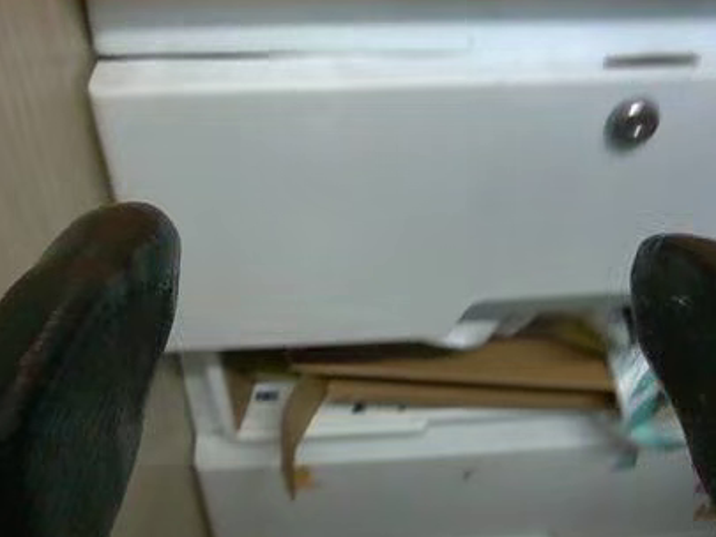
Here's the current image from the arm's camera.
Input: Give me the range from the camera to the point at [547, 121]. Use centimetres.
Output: Close to 27.9cm.
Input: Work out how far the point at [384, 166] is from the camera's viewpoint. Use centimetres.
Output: Somewhere near 28.7cm.
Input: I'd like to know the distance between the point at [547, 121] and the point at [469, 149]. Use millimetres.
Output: Roughly 32mm in a straight line.
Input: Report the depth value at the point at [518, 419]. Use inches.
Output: It's 18.2in away.
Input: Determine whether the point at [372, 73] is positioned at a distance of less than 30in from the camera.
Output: yep
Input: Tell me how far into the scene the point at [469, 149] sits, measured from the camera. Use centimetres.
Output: 28.5cm or so.
